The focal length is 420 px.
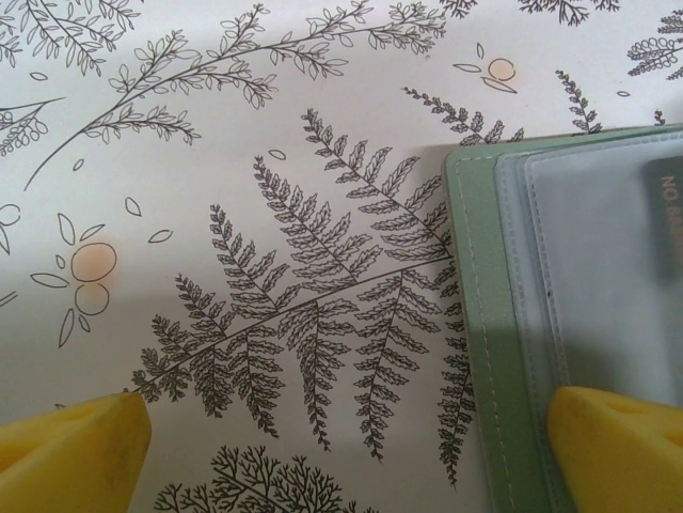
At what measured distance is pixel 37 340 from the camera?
109 mm

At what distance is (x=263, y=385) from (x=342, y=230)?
0.044 metres

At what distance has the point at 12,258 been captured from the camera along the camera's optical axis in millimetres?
114

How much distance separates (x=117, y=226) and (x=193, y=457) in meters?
0.065

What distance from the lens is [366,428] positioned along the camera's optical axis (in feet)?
0.328

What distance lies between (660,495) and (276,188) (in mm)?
101

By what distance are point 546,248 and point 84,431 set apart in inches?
4.08

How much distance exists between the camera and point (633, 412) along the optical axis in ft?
0.251

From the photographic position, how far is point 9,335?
110 millimetres

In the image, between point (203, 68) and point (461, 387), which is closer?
point (461, 387)

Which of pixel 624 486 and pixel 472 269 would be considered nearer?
pixel 624 486

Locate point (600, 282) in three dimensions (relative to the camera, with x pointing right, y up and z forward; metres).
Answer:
(0.060, -0.006, 0.097)

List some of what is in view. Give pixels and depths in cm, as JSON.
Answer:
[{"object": "card holder", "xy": [478, 321], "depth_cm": 9.9}, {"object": "table", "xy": [213, 160], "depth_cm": 11.7}]

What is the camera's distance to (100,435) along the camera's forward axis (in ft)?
0.253

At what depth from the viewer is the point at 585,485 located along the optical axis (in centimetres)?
8.3

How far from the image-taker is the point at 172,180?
0.382ft

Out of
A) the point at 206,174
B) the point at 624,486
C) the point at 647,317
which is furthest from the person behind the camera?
the point at 206,174

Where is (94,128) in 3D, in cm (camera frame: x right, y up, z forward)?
(-7.4, 3.8, 12.1)
